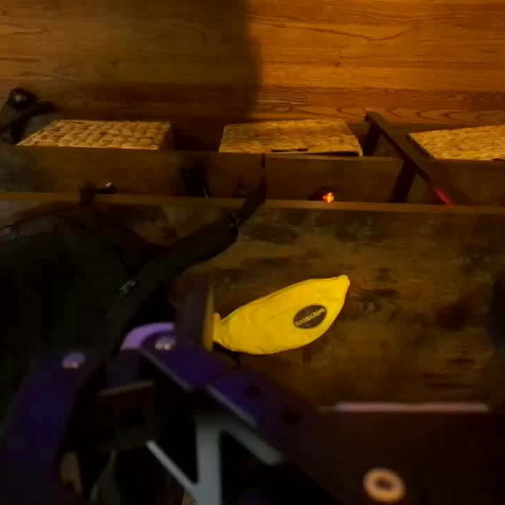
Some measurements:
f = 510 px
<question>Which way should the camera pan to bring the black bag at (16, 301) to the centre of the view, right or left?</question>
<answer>left</answer>
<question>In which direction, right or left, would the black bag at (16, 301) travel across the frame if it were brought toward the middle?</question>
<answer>right</answer>
